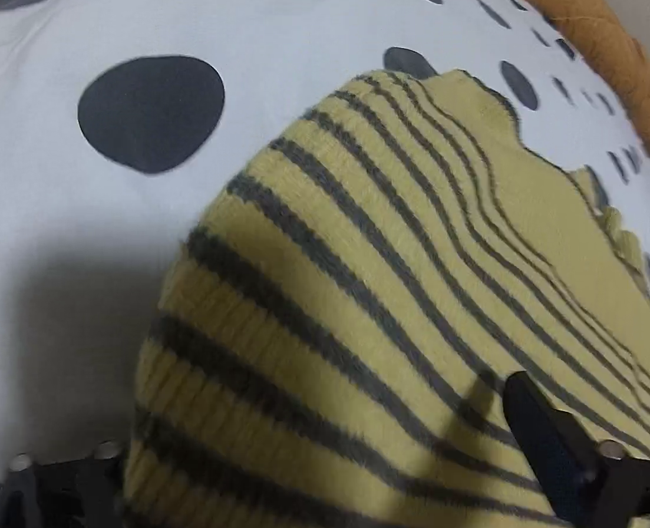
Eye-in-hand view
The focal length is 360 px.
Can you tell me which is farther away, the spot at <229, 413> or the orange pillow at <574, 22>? the orange pillow at <574, 22>
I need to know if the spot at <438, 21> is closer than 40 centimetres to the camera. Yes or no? yes
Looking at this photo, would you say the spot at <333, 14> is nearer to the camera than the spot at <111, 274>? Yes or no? no
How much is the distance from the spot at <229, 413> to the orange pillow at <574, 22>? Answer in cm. 98 centimetres
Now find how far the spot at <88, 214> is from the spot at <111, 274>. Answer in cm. 2 centimetres
